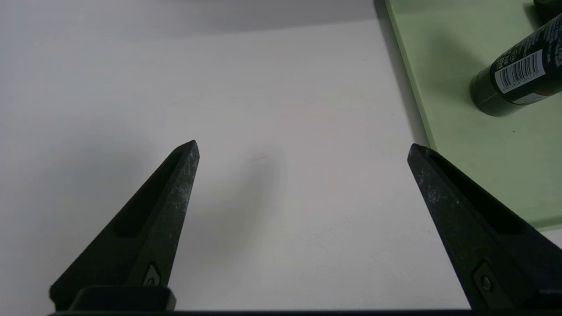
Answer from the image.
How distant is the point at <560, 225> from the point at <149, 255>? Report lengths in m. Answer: 0.311
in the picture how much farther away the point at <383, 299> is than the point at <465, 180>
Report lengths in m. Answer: 0.122
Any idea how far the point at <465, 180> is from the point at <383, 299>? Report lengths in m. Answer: 0.159
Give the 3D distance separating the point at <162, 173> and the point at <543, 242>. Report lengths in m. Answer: 0.111
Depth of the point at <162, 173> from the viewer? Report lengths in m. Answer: 0.097
